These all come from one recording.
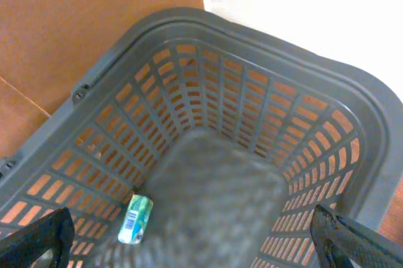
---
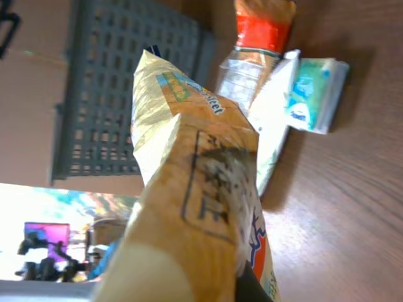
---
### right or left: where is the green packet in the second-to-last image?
left

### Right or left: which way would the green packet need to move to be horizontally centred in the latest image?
left

